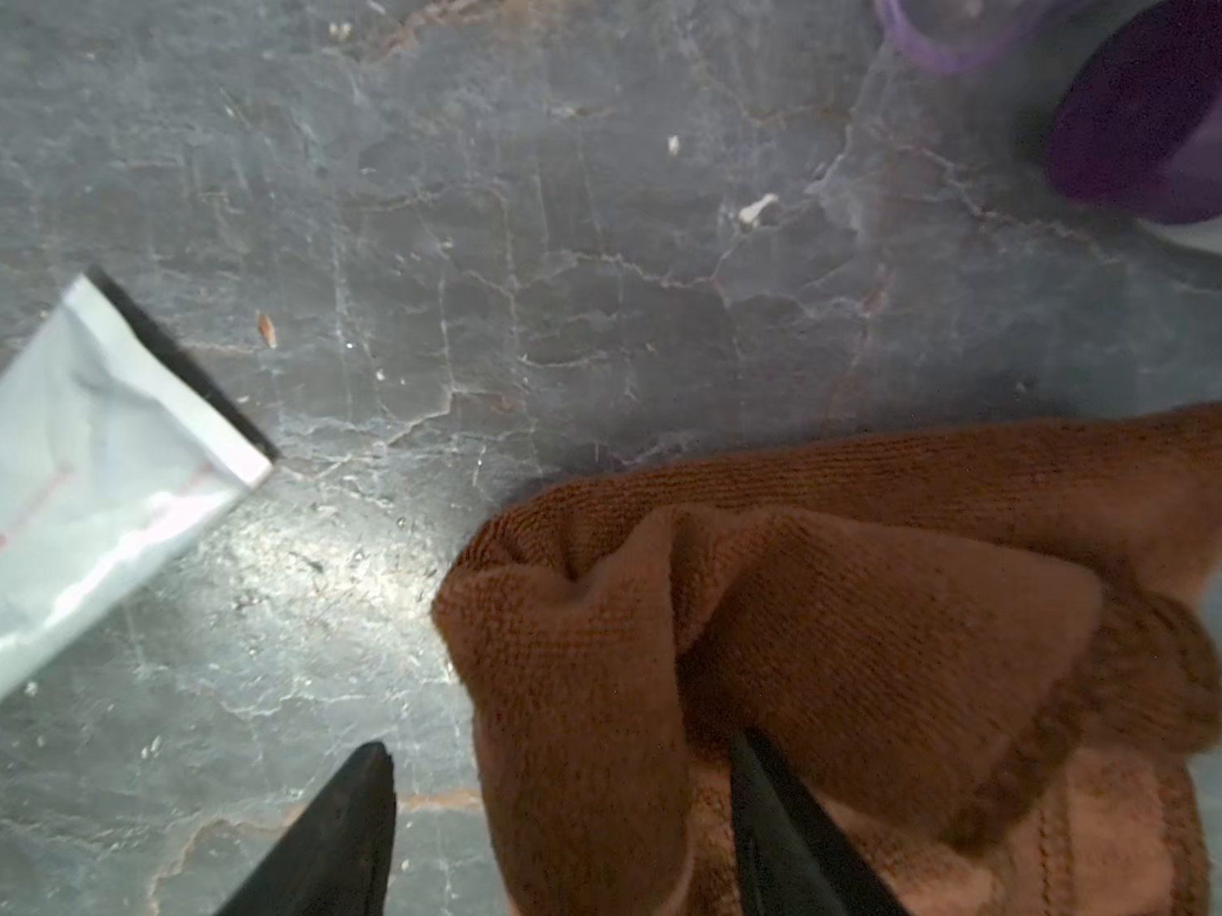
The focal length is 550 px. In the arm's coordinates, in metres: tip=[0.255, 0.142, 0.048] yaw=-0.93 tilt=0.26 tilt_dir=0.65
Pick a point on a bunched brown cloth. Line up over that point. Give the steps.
Bunched brown cloth: pixel (845, 629)
Going straight down, the gripper lands at: (560, 796)
Offset right in the picture: about 0.044 m
Offset up in the picture: about 0.031 m
Picture right, in the arm's axes = (cos(yaw), sin(yaw)) = (cos(-0.93), sin(-0.93)) = (0.598, -0.802)
Picture up, in the arm's axes = (-sin(yaw), cos(yaw)) = (0.802, 0.598)
Move = offset right * picture right + offset up * picture up = 0.044 * (0.598, -0.802) + 0.031 * (0.802, 0.598) = (0.051, -0.017) m
New position = tip + move = (0.255, 0.142) + (0.051, -0.017) = (0.306, 0.125) m
Distance to move = sqrt(0.051^2 + (-0.017)^2) = 0.054 m
Lined up before the move (within 0.02 m)? 0.054 >= 0.02, so no
